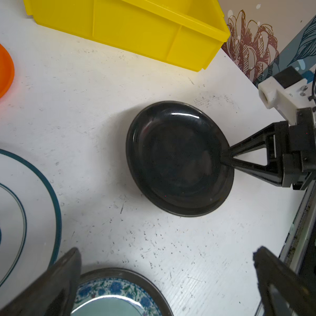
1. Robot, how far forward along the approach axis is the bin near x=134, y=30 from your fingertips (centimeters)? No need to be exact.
33
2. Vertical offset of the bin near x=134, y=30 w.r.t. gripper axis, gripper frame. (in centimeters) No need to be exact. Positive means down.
-13
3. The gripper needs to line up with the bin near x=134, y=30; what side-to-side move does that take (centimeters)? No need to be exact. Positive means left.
+6
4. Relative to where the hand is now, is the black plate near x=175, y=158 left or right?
right
